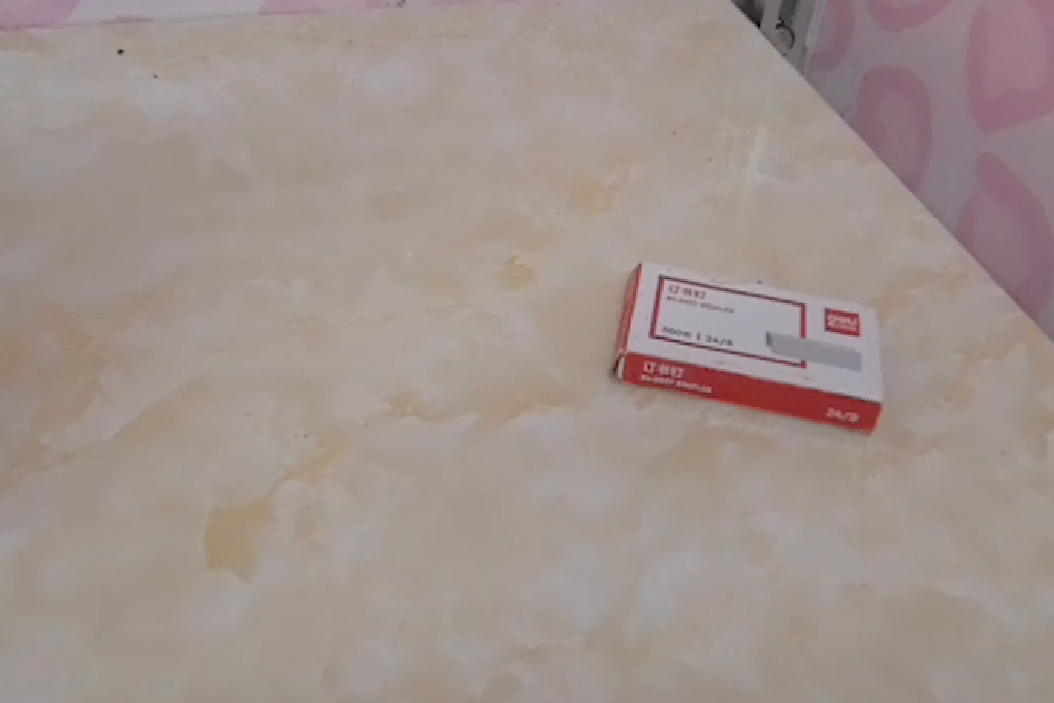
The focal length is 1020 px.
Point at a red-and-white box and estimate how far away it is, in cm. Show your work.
Location: (735, 342)
Endpoints: (620, 317), (880, 371)
Size in the image = √((880 - 620)² + (371 - 317)²) = 266 px
Real size ≈ 7.1 cm
Distance from the camera = focal length · real size / size in the image = 1020 · 7.1 / 266 = 27.2 cm
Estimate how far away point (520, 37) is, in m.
0.42
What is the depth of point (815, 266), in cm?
32.8
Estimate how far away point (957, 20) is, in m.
0.42
